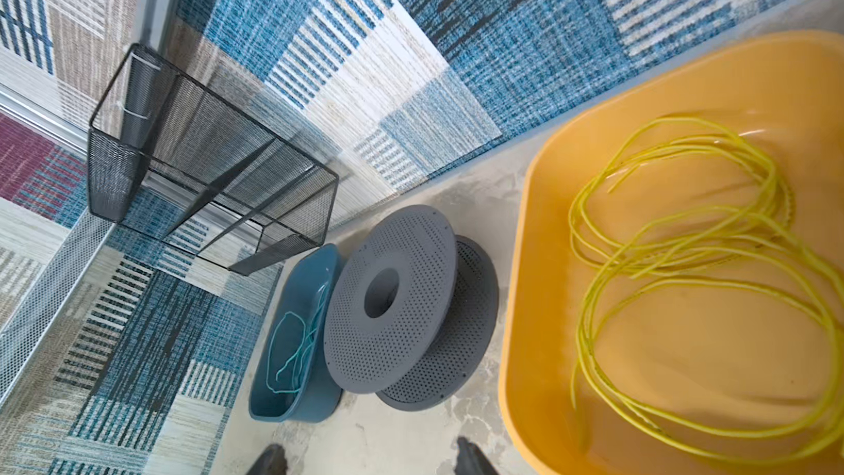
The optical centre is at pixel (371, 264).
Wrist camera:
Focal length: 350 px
Query: State the position of the yellow coil relative to the fingertips of the gripper as x, y, z values in centimetres, with the camera axes being x right, y up, z backward.
Result: (23.3, 7.1, -11.9)
